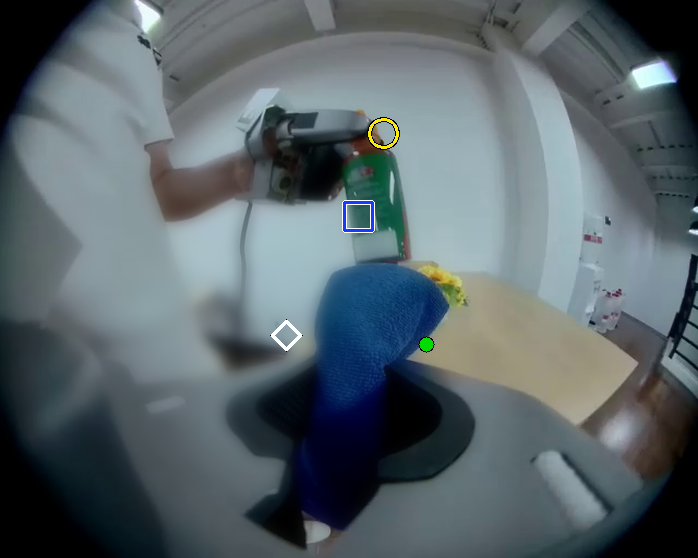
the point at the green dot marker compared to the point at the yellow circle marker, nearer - the point at the green dot marker
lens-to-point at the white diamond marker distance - 130 centimeters
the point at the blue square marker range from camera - 14 centimeters
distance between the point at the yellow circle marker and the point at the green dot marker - 114 centimeters
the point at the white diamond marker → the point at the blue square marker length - 139 centimeters
